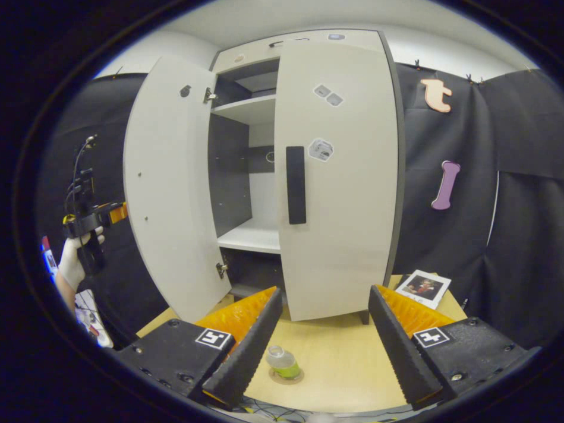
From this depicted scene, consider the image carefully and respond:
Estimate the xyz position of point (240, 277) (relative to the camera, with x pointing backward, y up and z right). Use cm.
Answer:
(-69.8, -29.0, -17.1)

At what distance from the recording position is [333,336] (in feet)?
1.585

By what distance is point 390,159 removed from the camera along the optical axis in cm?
33.2

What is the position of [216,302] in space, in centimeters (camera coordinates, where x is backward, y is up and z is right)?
(-53.2, -33.0, -23.1)

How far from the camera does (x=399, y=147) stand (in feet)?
1.060

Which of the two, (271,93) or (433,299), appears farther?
(271,93)

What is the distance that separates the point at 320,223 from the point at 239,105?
422 mm

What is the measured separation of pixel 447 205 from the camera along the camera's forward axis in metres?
0.707

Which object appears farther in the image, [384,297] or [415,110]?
[415,110]

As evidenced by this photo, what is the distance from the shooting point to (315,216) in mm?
377

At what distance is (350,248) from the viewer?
39.5cm

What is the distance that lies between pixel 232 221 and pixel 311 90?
519 mm

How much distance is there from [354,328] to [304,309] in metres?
0.253

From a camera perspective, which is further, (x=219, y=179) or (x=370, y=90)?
(x=219, y=179)

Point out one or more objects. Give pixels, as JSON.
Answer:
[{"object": "table", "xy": [344, 366]}, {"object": "coaster", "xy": [299, 377]}]

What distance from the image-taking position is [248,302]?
119 millimetres

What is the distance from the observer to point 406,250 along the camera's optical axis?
86.4 cm

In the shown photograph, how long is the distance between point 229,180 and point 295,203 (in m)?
0.351
